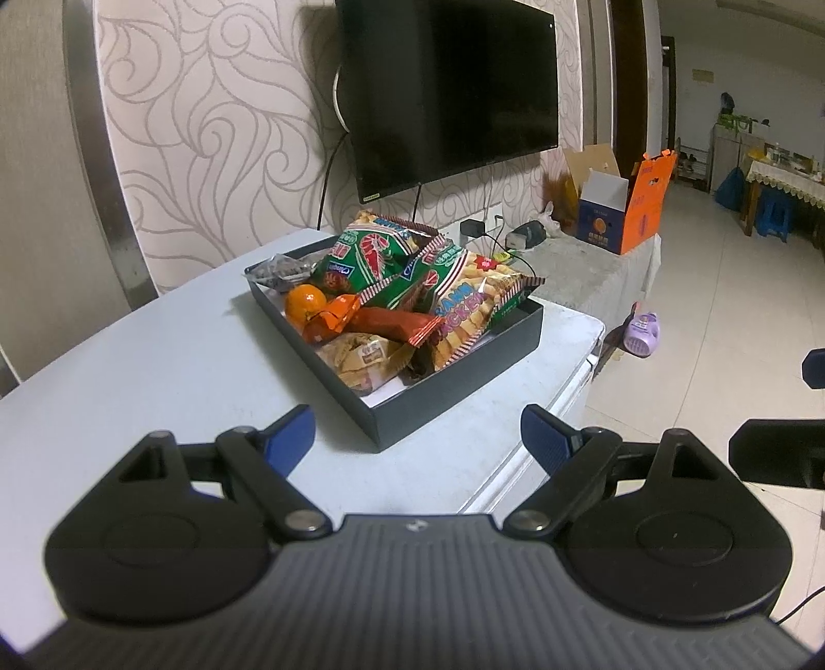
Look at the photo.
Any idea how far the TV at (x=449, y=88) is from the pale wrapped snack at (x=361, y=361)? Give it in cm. around 82.0cm
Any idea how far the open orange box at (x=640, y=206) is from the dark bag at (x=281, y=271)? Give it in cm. around 133.8cm
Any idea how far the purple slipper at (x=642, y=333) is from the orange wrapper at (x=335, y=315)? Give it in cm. around 160.8cm
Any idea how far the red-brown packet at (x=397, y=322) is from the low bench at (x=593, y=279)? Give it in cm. around 105.0cm
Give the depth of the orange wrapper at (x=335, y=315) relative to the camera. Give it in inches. around 12.8in
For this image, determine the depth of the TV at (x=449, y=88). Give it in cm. around 82.7cm
